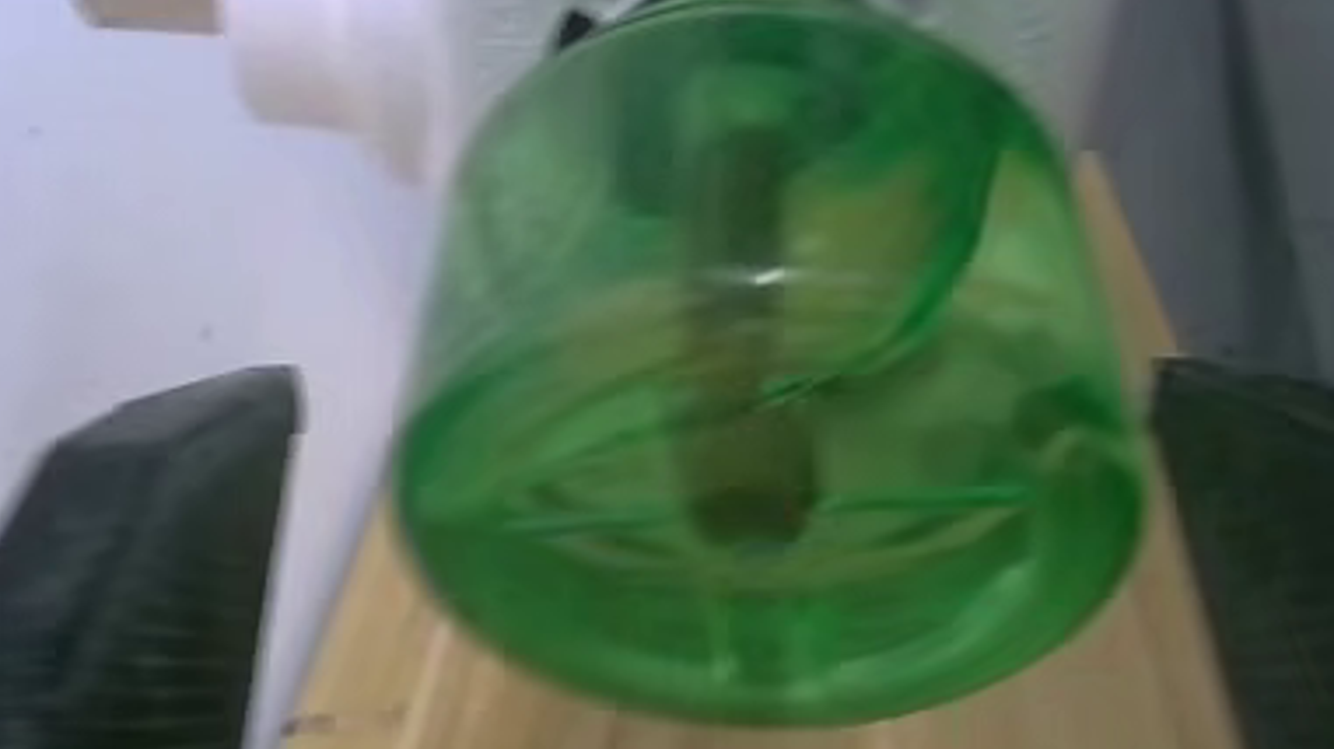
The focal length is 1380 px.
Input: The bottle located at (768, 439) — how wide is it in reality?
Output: 0.049 meters
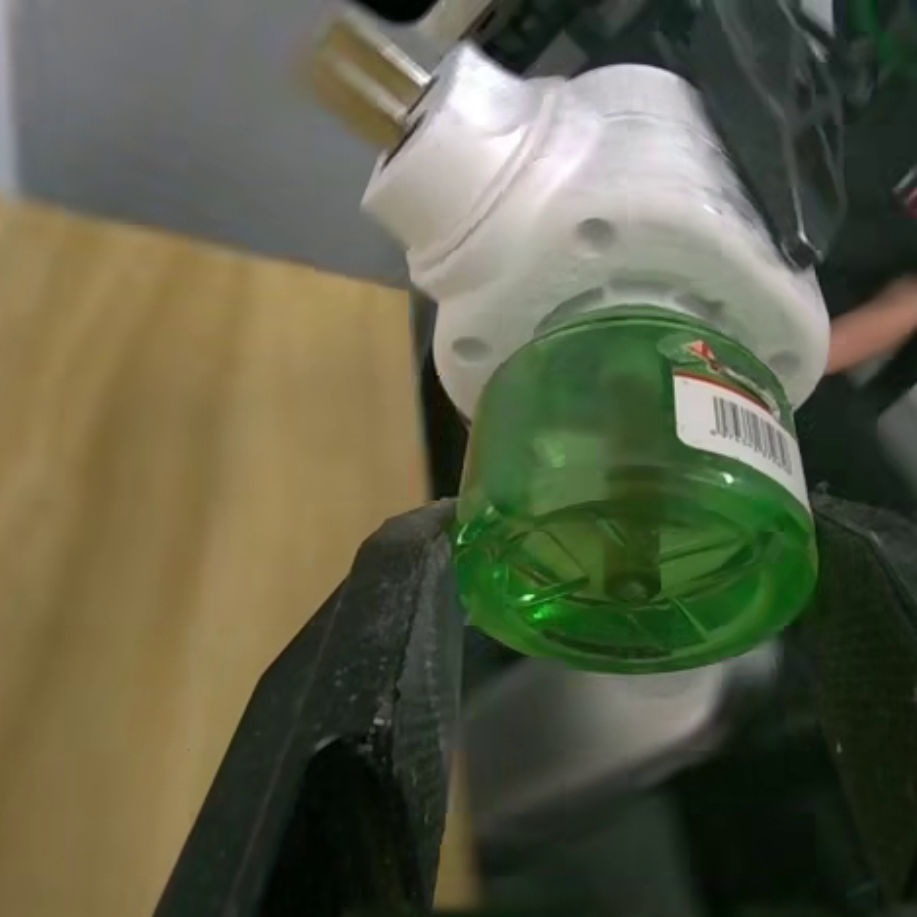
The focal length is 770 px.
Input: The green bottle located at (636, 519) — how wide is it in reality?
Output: 0.038 meters
